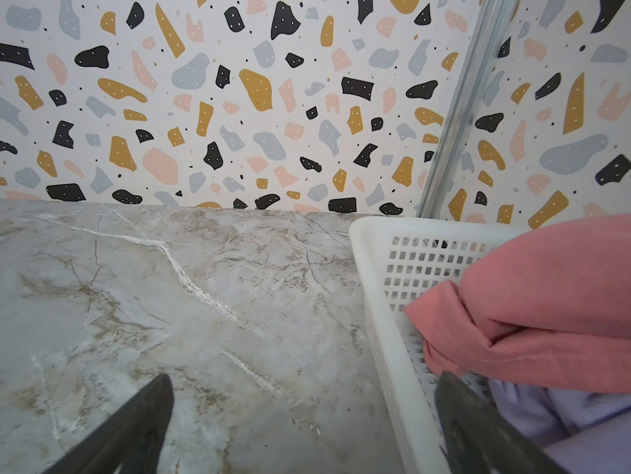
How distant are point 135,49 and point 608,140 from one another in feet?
1.901

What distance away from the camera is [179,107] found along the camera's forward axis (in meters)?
0.410

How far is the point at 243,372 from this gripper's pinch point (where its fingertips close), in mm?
161

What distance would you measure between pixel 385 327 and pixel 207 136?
1.352 ft

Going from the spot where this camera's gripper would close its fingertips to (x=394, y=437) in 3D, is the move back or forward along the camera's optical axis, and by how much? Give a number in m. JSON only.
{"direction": "forward", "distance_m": 0.111}

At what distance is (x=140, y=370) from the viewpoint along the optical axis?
0.726 feet

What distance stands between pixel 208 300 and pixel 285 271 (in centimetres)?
10.0

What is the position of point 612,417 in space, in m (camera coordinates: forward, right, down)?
(0.170, 0.180, 0.102)

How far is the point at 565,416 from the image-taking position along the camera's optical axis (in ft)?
0.601

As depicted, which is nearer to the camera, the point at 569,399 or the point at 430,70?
the point at 569,399

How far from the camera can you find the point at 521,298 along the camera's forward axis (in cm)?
18.4

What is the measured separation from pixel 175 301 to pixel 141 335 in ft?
0.150

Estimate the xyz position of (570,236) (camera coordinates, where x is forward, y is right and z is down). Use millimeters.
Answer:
(178, 164, -1)

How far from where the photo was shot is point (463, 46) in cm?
41.7

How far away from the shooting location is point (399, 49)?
409 mm

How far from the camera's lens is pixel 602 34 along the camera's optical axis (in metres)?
0.284

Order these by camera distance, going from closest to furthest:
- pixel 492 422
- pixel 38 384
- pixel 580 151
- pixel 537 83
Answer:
pixel 492 422
pixel 38 384
pixel 580 151
pixel 537 83

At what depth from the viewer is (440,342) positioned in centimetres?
24.1

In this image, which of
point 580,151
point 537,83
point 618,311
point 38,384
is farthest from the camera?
point 537,83

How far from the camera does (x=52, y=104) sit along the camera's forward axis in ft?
1.261

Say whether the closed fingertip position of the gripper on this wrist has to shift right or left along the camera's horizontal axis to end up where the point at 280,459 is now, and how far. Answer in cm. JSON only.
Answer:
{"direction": "left", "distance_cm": 2.0}

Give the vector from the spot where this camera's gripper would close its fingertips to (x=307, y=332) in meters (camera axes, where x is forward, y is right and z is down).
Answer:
(0.180, -0.004, 0.042)

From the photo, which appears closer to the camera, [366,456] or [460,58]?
[366,456]

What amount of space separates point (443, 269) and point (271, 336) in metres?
0.184

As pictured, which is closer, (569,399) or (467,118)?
(569,399)

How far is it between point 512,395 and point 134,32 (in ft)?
1.874

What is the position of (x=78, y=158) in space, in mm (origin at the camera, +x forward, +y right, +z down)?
(426, -396, -122)
